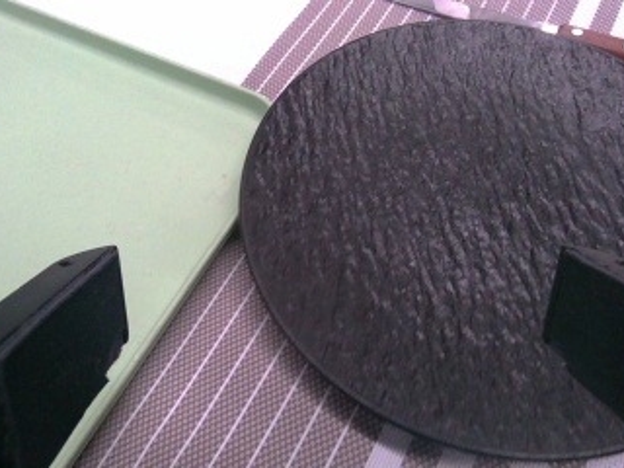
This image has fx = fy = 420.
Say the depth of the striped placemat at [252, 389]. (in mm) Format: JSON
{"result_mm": 173}
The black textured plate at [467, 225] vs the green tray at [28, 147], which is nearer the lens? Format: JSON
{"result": "black textured plate"}
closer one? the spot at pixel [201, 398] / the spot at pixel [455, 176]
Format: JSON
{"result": "spot at pixel [201, 398]"}
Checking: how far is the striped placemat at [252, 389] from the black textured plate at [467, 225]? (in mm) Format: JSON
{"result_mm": 117}
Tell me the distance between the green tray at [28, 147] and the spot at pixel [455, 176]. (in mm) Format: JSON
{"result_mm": 233}
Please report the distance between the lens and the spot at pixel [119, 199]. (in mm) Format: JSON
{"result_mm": 215}
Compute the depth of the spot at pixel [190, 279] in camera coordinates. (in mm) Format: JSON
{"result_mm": 187}
